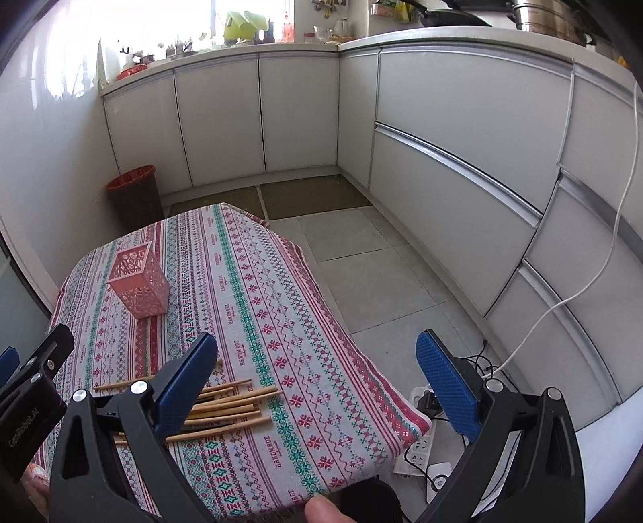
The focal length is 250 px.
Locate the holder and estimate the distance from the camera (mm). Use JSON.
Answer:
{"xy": [138, 284], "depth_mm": 296}

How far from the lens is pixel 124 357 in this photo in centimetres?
28.4

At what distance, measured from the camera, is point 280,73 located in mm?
897

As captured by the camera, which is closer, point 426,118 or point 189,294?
point 189,294

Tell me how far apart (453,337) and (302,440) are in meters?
0.550

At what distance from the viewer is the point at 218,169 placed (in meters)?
1.136

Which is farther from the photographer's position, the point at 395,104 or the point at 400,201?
the point at 400,201

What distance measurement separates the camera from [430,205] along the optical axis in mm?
685

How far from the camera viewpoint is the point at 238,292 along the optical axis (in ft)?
1.293

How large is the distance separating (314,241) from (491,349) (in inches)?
27.92

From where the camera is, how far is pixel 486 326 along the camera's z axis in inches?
22.40

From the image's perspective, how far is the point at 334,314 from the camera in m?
0.680

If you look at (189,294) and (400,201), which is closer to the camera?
(189,294)

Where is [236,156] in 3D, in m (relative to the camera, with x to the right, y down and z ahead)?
(-0.406, -0.554, 1.121)

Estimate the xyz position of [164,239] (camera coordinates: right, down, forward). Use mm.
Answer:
(-355, -61, 495)

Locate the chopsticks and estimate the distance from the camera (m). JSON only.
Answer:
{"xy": [228, 406], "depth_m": 0.249}

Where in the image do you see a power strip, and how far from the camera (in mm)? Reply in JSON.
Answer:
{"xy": [422, 451], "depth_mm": 367}

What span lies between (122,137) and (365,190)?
4.135 feet

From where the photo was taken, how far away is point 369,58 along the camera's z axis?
2.295ft

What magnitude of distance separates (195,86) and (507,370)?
5.137 ft
